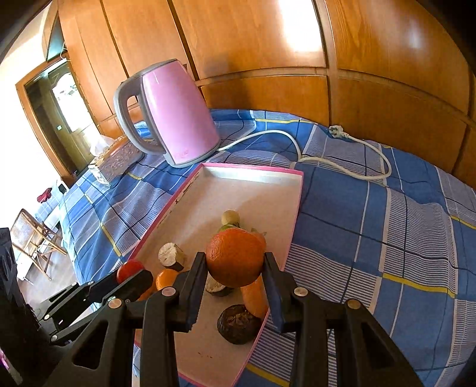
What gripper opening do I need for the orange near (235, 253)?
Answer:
3.7 centimeters
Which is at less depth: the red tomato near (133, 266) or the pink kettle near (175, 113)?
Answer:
the red tomato
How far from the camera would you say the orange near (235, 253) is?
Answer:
10.3 centimeters
